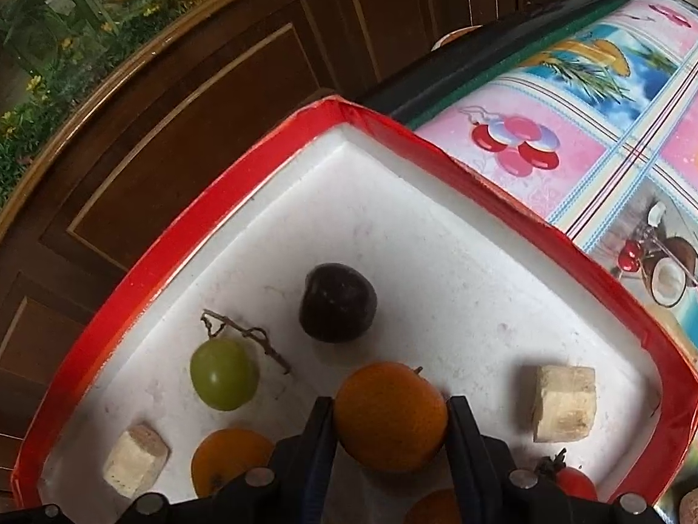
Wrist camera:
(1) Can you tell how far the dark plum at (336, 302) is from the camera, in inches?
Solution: Its depth is about 4.8 in.
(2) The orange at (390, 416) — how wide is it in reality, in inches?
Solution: Approximately 1.4 in.
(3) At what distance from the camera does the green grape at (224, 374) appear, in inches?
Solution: It's about 4.8 in away.
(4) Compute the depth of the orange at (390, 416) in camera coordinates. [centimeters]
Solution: Estimated at 9.9 cm.
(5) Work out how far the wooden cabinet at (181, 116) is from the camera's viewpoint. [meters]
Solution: Roughly 0.601 m.
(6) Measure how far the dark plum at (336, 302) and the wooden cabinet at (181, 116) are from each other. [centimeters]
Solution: Looks like 74.9 cm.
